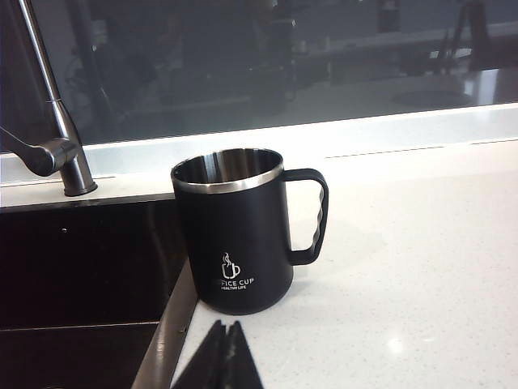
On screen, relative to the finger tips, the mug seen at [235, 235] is higher.
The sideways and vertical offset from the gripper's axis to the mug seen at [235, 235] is 13mm left and 72mm down.
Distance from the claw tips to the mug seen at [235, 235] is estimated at 152mm.
